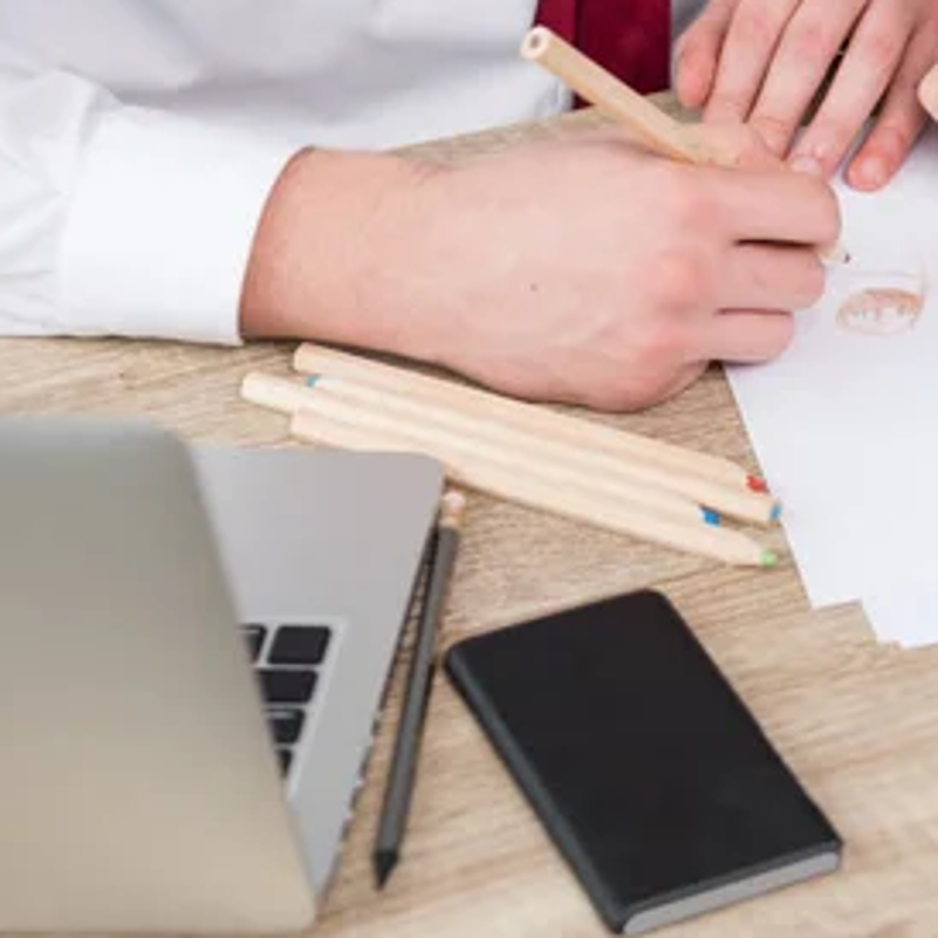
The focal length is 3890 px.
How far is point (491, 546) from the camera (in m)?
1.234
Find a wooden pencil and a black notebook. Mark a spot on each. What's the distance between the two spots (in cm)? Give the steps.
Wooden pencil: pixel (549, 494), depth: about 124.7 cm
Black notebook: pixel (641, 761), depth: about 113.7 cm
Offset across the image: about 8.3 cm
Depth offset = 124.7 - 113.7 = 11.0 cm
Straight-line distance = sqrt(offset across the image^2 + depth offset^2) = sqrt(8.3^2 + 11.0^2) = 13.8 cm
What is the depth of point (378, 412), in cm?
127.3
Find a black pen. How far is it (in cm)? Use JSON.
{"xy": [419, 689], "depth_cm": 116.7}
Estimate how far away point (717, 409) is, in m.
1.304
